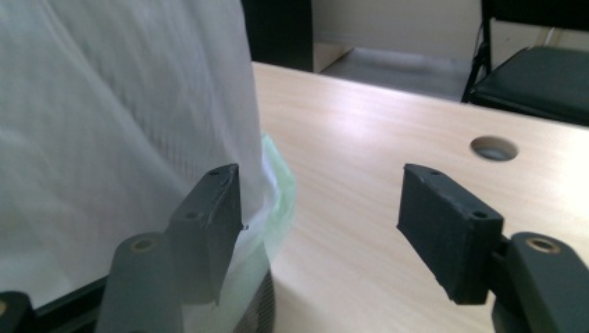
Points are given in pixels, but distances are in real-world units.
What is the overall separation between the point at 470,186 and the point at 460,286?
29.2cm

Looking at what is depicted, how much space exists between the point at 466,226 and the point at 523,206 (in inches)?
11.55

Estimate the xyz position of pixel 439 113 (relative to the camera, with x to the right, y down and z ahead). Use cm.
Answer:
(20.8, -7.6, 43.0)

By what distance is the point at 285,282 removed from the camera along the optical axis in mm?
278

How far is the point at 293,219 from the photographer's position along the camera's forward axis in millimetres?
331

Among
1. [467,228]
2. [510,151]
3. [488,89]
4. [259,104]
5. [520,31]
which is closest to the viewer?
[467,228]

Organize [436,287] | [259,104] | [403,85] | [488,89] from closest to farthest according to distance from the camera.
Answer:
1. [436,287]
2. [259,104]
3. [488,89]
4. [403,85]

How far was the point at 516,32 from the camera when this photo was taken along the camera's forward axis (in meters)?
1.200

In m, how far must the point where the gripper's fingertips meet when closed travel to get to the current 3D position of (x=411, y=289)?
0.193

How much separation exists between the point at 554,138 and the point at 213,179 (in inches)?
16.93

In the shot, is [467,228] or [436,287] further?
[436,287]

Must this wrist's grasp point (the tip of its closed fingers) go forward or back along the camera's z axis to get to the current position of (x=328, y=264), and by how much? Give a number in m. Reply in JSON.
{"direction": "forward", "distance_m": 0.171}

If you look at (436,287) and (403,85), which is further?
(403,85)

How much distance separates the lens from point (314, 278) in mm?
276

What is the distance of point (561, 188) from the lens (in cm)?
30.4

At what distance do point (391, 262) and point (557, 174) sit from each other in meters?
0.212

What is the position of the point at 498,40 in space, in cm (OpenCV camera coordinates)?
(84.2, -51.8, 123.7)

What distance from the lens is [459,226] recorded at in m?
0.071

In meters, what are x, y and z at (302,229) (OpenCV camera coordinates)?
(0.009, 0.067, 0.319)

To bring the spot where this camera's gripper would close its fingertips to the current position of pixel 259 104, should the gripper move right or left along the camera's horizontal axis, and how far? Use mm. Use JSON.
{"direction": "left", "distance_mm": 71}

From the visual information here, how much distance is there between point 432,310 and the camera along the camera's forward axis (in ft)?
0.780

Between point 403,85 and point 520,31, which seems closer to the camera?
point 520,31

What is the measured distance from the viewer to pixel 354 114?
0.462m

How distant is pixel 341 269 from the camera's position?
27.8cm

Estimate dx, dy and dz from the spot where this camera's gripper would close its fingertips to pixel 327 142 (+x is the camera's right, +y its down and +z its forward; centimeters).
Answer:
(3.7, -4.0, 31.0)

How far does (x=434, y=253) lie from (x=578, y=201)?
314 mm

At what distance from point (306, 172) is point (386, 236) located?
5.14 inches
